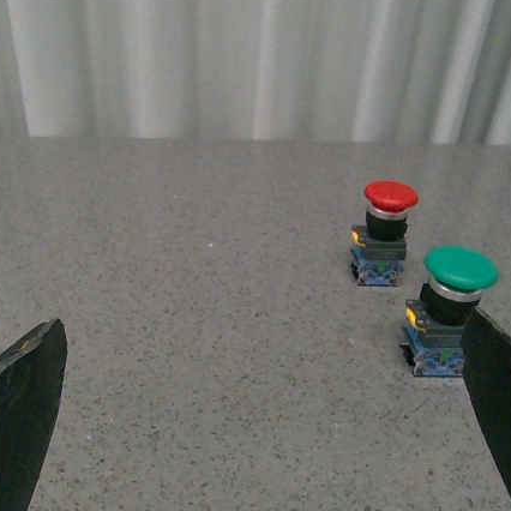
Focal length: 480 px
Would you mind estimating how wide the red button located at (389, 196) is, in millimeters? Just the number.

38

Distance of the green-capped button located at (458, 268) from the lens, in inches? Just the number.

10.4

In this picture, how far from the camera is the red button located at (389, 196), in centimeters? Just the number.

34.2

